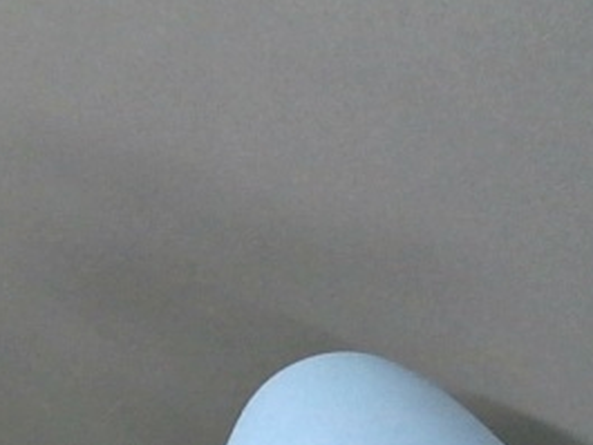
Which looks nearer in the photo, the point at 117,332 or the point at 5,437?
the point at 117,332

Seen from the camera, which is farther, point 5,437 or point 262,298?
point 5,437

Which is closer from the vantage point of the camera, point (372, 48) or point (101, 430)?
point (372, 48)

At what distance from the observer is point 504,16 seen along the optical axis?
0.244 metres

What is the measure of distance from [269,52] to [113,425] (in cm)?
14.5

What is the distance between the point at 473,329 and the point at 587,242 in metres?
0.040

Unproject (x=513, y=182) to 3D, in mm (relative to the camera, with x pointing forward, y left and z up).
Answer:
(244, -59, 10)

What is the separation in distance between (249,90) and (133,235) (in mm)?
67

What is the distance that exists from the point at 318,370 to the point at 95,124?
14.2cm

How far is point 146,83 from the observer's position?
0.298 m

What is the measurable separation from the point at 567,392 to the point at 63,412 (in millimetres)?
186

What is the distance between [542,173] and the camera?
0.241 meters

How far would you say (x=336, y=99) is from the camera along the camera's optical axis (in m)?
0.267

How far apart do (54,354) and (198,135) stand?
10.4cm

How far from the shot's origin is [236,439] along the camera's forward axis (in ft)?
0.652

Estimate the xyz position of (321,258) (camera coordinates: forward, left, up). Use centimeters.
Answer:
(27.2, -0.7, -1.2)

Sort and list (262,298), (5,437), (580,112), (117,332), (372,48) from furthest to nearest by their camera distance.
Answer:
(5,437) → (117,332) → (262,298) → (372,48) → (580,112)

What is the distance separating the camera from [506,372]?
0.810 ft

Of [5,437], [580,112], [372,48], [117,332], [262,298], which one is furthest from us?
[5,437]

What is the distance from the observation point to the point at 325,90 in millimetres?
269

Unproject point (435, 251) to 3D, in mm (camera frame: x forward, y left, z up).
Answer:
(255, -40, -9)

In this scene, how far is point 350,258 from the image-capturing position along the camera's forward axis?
0.876 feet

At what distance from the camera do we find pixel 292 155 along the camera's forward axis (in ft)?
0.902
